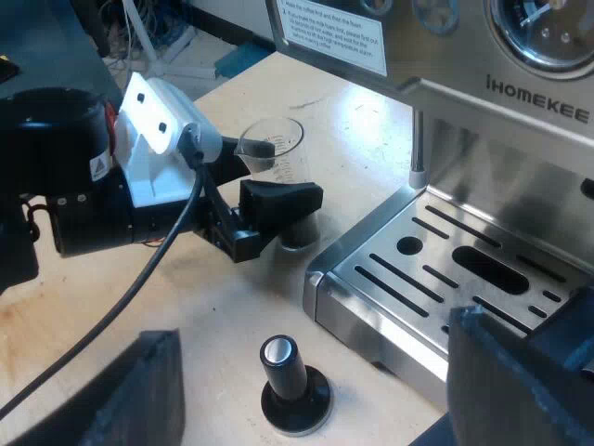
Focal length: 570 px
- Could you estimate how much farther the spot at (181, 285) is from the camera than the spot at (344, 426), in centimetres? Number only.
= 11.5
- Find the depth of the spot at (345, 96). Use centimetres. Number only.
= 66.5
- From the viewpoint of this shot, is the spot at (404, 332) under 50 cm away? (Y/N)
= Y.
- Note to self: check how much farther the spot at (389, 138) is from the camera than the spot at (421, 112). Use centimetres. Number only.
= 21.0
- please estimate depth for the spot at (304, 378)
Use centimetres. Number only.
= 38.4
